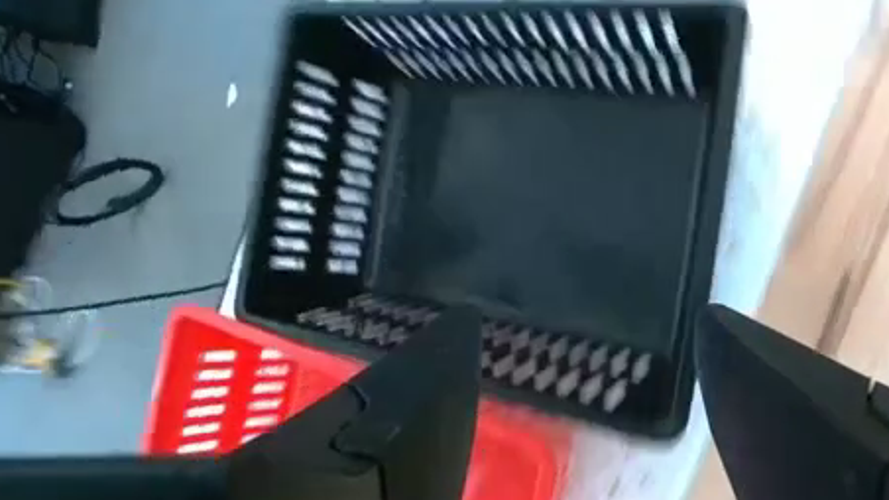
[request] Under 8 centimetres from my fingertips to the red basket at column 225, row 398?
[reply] Nope
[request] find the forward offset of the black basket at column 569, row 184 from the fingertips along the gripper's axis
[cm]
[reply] Around 12.3 centimetres forward.
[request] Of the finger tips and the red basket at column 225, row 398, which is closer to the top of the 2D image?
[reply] The finger tips are nearer the top of the 2D image than the red basket at column 225, row 398.
